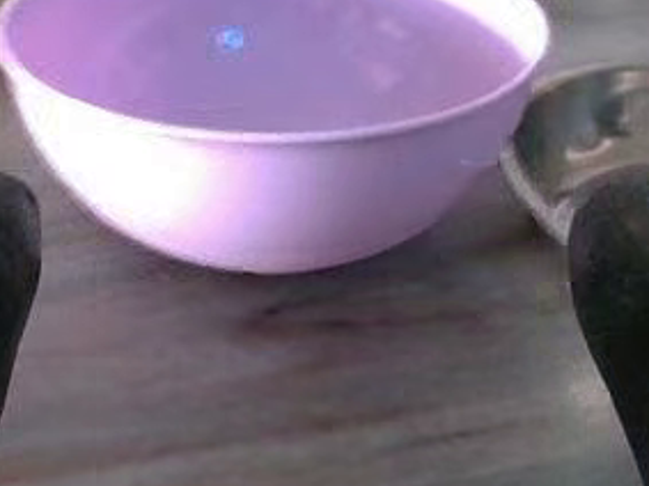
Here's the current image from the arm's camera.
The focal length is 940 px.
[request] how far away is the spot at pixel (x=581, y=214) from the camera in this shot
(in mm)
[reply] 103 mm
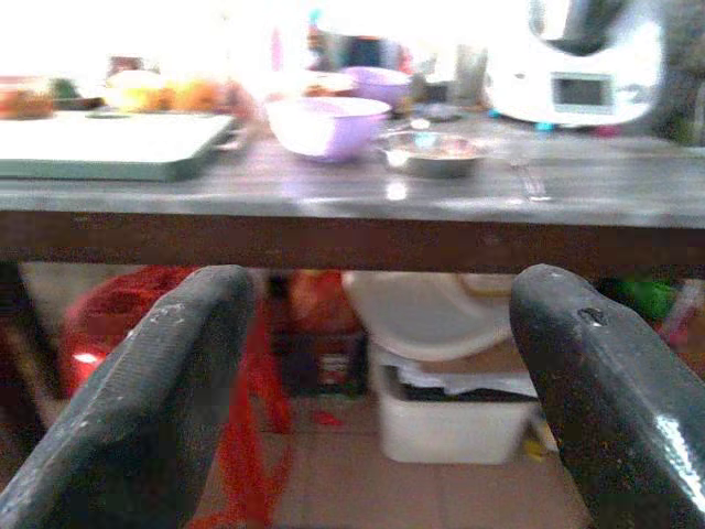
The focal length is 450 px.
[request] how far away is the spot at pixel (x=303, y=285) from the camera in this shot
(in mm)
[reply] 1044 mm
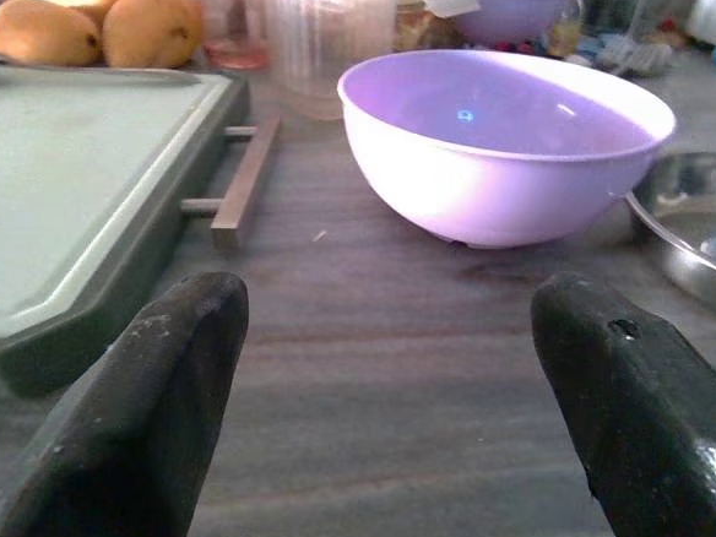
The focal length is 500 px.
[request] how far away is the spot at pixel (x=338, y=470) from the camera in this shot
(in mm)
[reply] 134 mm
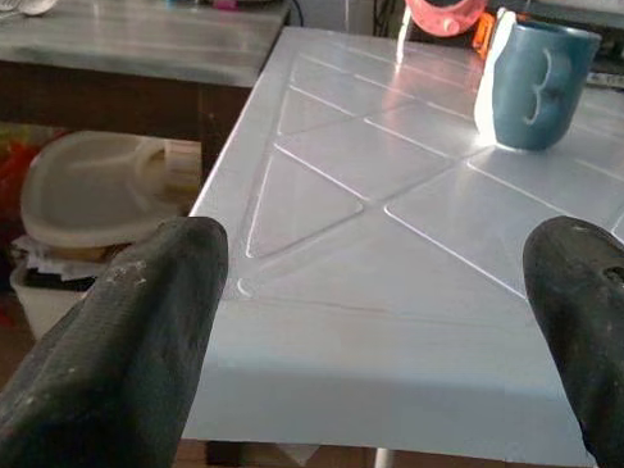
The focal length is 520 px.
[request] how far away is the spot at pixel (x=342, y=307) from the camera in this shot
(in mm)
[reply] 207 mm
